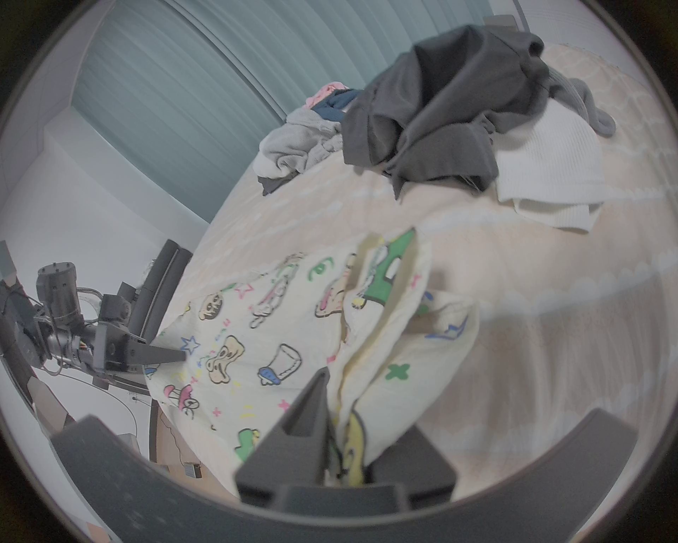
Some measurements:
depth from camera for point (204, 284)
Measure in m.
About 0.375 meters
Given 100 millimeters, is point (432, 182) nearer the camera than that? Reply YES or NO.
NO
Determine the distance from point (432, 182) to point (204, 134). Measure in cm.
About 194.3 centimeters
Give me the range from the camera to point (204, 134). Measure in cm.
About 113.2 centimeters
